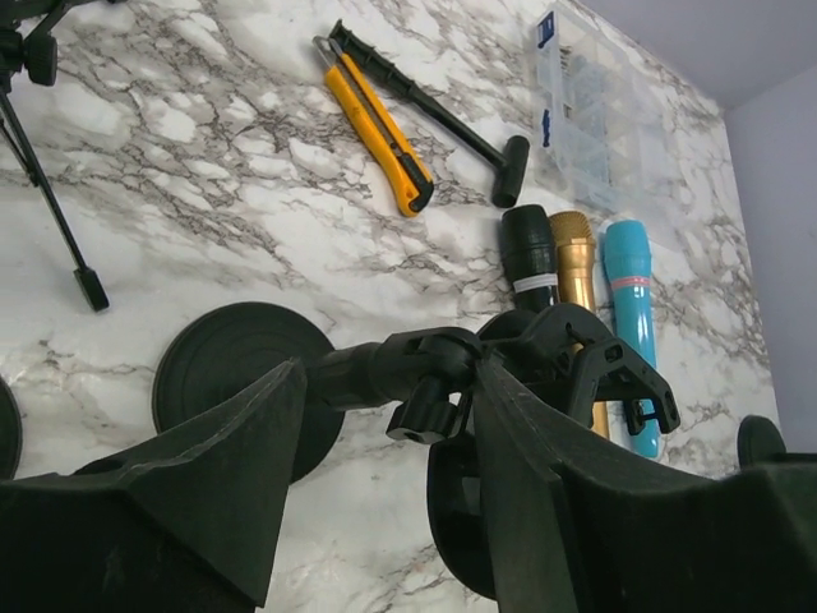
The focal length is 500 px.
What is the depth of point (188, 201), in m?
0.29
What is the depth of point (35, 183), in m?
0.25
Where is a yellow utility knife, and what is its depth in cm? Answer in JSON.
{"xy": [410, 179], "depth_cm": 37.7}
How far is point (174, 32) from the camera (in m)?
0.31
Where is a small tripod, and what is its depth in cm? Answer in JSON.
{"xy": [32, 51], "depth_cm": 21.1}
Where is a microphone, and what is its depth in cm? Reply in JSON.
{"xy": [571, 229], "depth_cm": 44.2}
